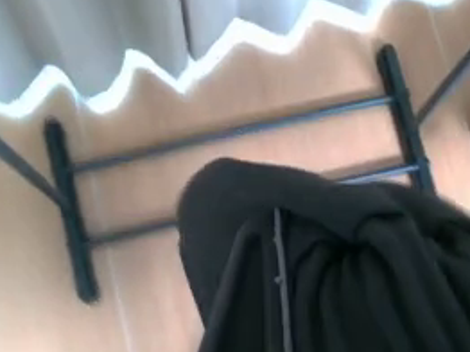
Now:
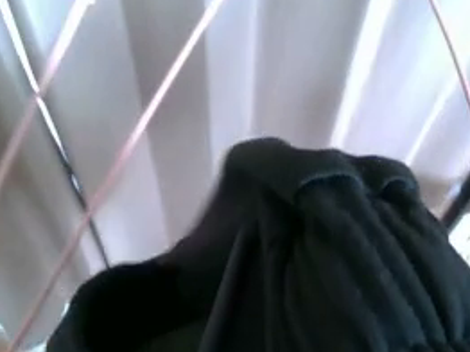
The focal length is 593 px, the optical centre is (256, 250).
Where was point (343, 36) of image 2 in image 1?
out of view
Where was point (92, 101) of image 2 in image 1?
out of view
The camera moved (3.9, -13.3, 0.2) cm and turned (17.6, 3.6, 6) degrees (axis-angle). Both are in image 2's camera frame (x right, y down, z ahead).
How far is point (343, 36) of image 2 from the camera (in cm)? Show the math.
Same point in image 1: out of view, so can't triangulate
Estimated depth ≈ 81.4 cm
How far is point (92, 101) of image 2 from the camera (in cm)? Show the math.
Same point in image 1: out of view, so can't triangulate
Estimated depth ≈ 74.3 cm
